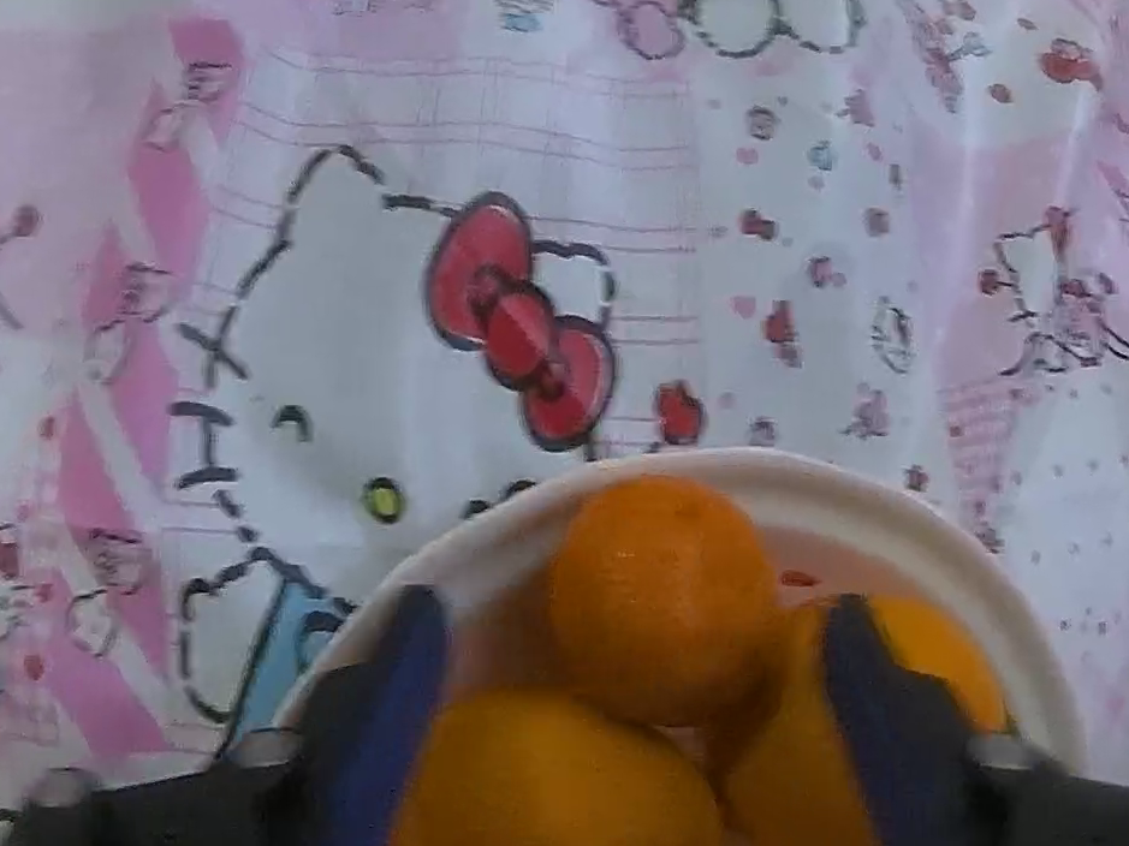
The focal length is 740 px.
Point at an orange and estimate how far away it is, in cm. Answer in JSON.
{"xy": [663, 608], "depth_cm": 11.5}
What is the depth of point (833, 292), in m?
0.175
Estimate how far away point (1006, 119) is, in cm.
21.8
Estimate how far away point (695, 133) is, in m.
0.180
